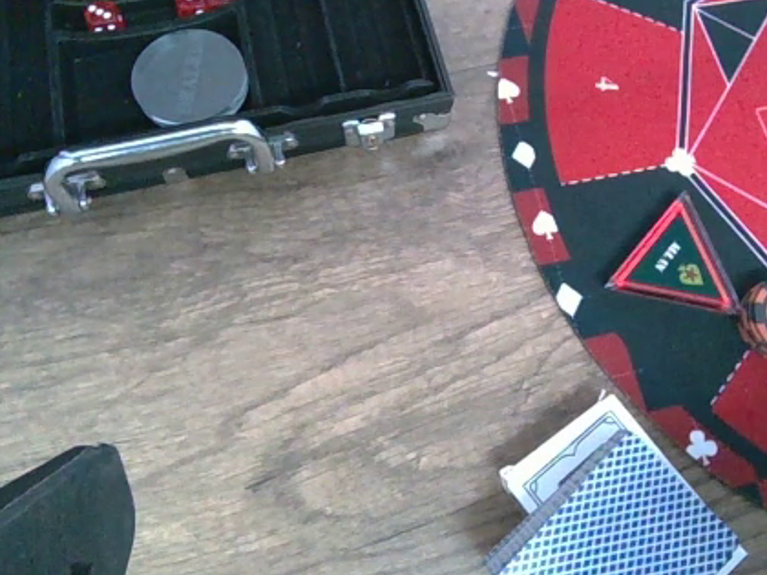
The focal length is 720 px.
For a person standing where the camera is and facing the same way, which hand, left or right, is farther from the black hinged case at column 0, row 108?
right

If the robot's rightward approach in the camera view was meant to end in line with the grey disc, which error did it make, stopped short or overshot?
overshot

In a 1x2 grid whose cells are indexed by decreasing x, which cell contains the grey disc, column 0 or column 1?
column 1

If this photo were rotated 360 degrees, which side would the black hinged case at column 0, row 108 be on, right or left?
left

